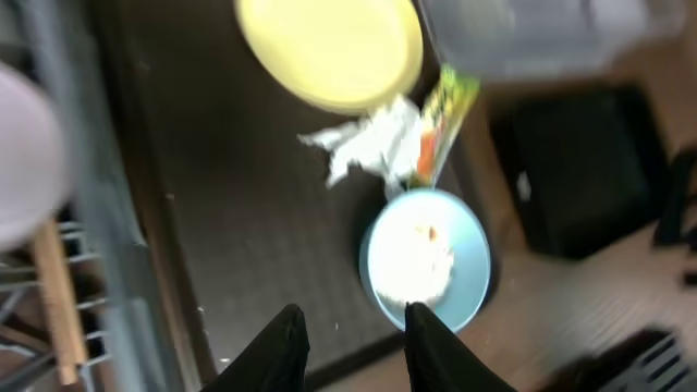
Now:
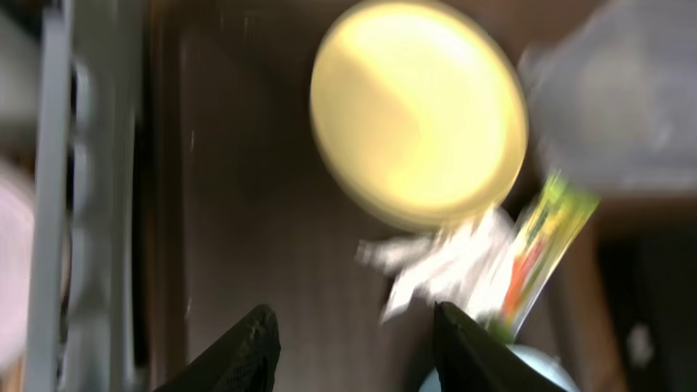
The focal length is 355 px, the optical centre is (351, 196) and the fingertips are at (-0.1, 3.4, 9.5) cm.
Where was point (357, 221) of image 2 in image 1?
[294, 120]
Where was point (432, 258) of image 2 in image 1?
[360, 137]
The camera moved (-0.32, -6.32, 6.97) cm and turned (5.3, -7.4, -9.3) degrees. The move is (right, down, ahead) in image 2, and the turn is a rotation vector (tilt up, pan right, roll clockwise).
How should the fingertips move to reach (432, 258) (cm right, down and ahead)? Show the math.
In image 1: (360, 137)
Lens distortion: small
With the camera's turn undone = (360, 137) rotated by (-5.3, 7.4, 9.3) degrees = (413, 176)
Disparity in y = 176 - 258 = -82 px
Pixels from centre = 176 - 196 = -20 px
Depth = (focal length · move down - pixels from centre · move ahead) / disparity = (355 · (-6.32) - (-20) · 6.97) / (-82) = (-2243.6 - (-139.4)) / (-82) = -2104.2 / (-82) = 25.7 cm
Right of the camera = (x - centre x) · depth / focal length = (432 - 351) · 25.7 / 355 = 5.9 cm
Down from the camera = (y - centre y) · depth / focal length = (258 - 196) · 25.7 / 355 = 4.5 cm
Offset = (right, down, depth) - fingertips = (5.9, 4.5, 25.7) - (-0.1, 3.4, 9.5) = (6.0, 1.1, 16.2) cm
Between the fingers? no
